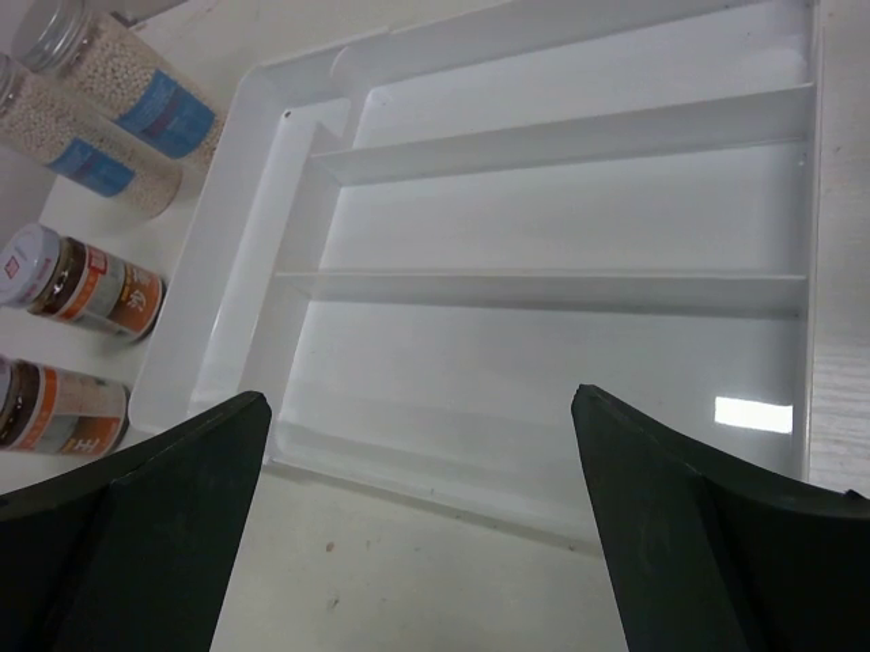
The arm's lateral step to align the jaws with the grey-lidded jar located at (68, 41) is 22 cm to the left.
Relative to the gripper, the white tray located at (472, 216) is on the right.
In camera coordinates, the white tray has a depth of 30 cm.
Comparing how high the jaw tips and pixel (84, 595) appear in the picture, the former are higher.
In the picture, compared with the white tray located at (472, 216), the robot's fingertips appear lower.
